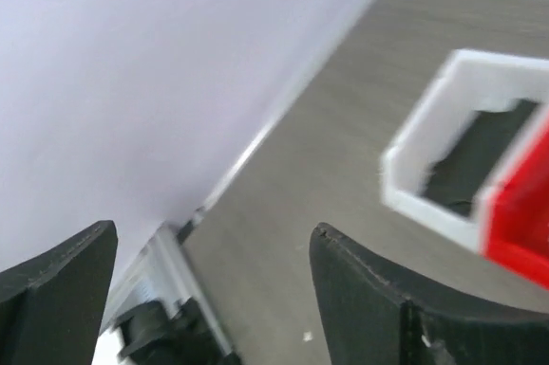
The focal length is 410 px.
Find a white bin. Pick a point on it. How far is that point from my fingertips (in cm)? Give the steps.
Where the fingertips would meet: pixel (209, 230), depth ≈ 14.9 cm
White bin: pixel (482, 81), depth ≈ 44.1 cm
Ahead = object depth - fingertip depth = 44.1 - 14.9 = 29.2 cm
Right of the fingertips ≈ 28.9 cm
Down from the fingertips ≈ -12.6 cm
Distance = √(ahead² + right² + down²) = √(29.2² + 28.9² + (-12.6)²) = 43.0 cm
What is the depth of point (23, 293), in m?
0.081
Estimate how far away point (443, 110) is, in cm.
46.0
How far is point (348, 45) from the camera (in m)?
0.692
